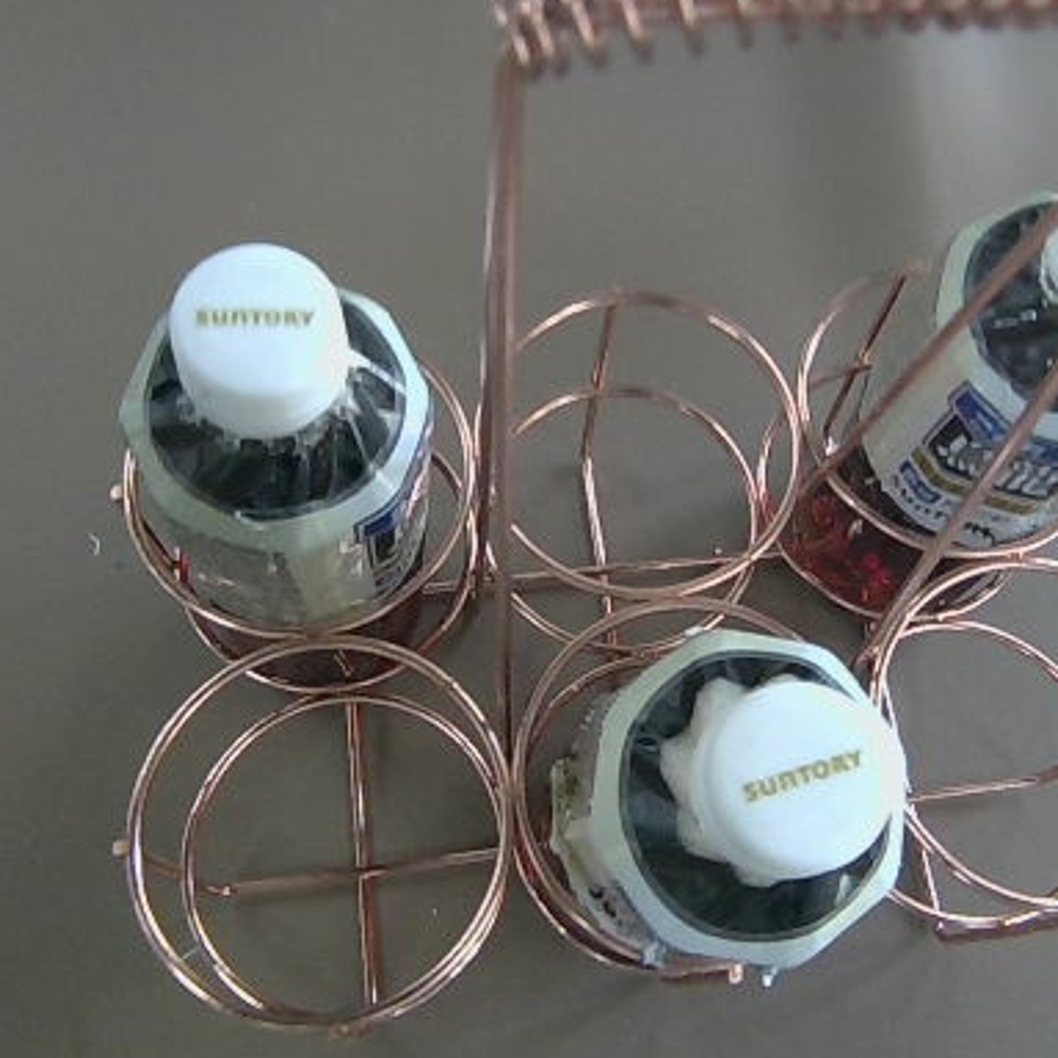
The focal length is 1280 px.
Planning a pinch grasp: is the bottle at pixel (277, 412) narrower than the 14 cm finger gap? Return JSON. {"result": true}
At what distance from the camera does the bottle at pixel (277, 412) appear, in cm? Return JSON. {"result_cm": 22.9}
